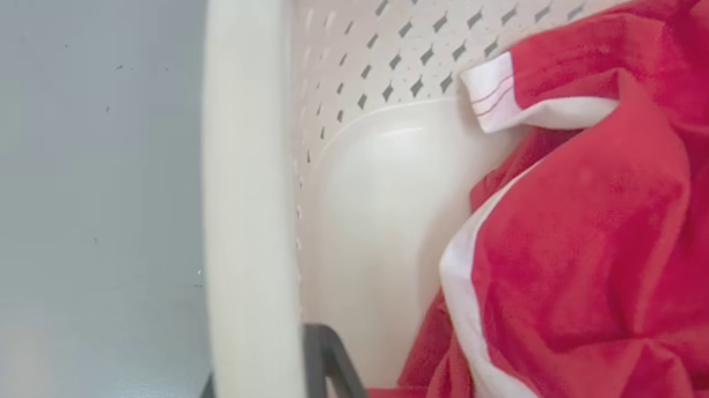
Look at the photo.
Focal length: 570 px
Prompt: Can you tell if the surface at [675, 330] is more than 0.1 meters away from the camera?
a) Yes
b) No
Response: a)

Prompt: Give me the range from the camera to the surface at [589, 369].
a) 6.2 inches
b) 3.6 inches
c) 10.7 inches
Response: a)

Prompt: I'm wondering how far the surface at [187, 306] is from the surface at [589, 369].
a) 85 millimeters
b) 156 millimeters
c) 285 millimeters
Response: c)

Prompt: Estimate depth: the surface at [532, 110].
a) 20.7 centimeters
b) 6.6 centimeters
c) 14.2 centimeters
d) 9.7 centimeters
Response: a)

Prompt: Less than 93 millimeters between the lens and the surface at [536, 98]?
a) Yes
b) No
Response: b)

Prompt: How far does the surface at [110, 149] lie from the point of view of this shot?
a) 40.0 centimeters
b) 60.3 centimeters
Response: a)

